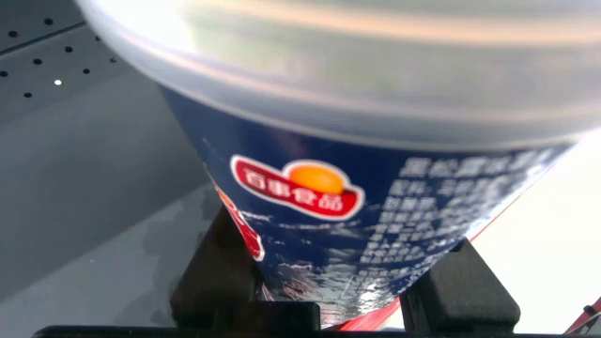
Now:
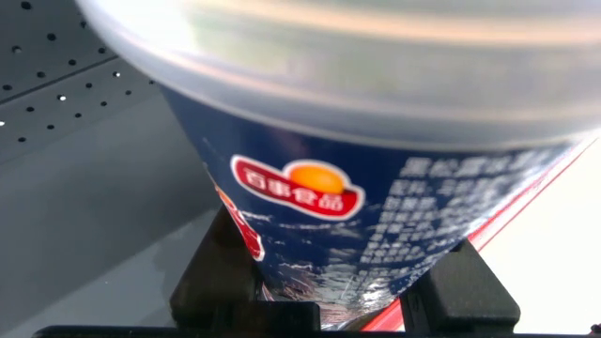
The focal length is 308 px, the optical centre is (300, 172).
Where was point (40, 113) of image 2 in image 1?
[15, 78]
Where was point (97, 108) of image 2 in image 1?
[78, 76]
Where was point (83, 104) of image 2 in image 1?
[62, 71]
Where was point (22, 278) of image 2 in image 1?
out of view
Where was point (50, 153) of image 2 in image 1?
[28, 124]
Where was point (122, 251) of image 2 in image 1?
[108, 228]
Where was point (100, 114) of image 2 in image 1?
[82, 82]
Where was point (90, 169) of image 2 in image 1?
[73, 141]
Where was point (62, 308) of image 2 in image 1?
[43, 288]
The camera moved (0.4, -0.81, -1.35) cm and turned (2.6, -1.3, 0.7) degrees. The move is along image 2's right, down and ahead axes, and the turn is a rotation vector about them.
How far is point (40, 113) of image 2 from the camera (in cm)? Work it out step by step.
In image 1: (15, 78)
Lens distortion: small
Corrected for the turn = (15, 78) rotated by (-2.6, 1.3, -0.7) degrees = (30, 98)
Disparity in y = 98 - 113 = -15 px
Pixels from centre = 98 - 172 = -74 px
Depth = (focal length * move down - pixels from centre * move ahead) / disparity = (308 * (-0.81) - (-74) * (-1.35)) / (-15) = (-249.48 - 99.9) / (-15) = -349.38 / (-15) = 23.3 cm
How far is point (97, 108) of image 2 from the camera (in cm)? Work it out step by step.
In image 1: (78, 76)
Lens distortion: small
Corrected for the turn = (78, 76) rotated by (-2.6, 1.3, -0.7) degrees = (90, 95)
Disparity in y = 95 - 108 = -13 px
Pixels from centre = 95 - 172 = -77 px
Depth = (focal length * move down - pixels from centre * move ahead) / disparity = (308 * (-0.81) - (-77) * (-1.35)) / (-13) = (-249.48 - 103.95) / (-13) = -353.43 / (-13) = 27.2 cm
